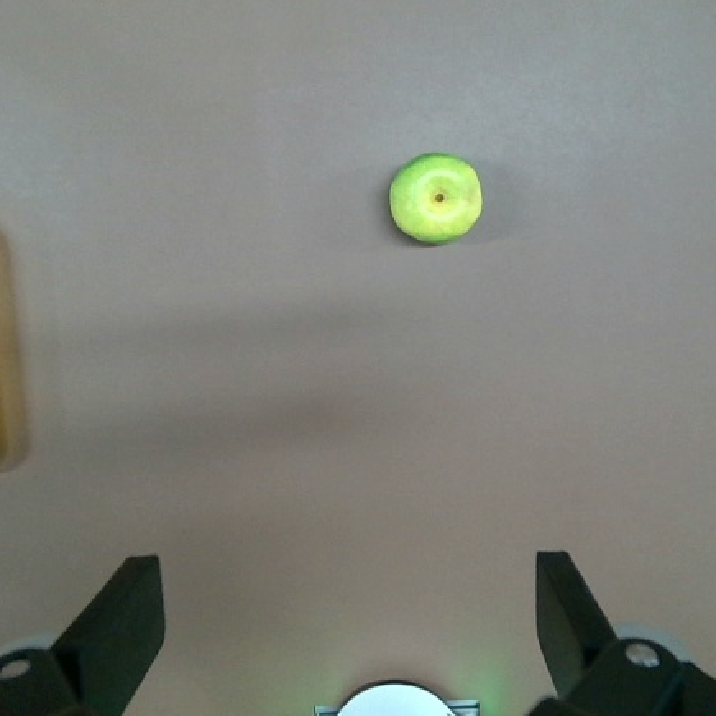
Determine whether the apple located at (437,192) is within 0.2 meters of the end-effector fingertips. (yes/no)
no
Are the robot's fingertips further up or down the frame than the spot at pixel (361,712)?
up
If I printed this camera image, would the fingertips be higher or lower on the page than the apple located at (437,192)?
lower
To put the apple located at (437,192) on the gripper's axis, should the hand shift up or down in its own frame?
up
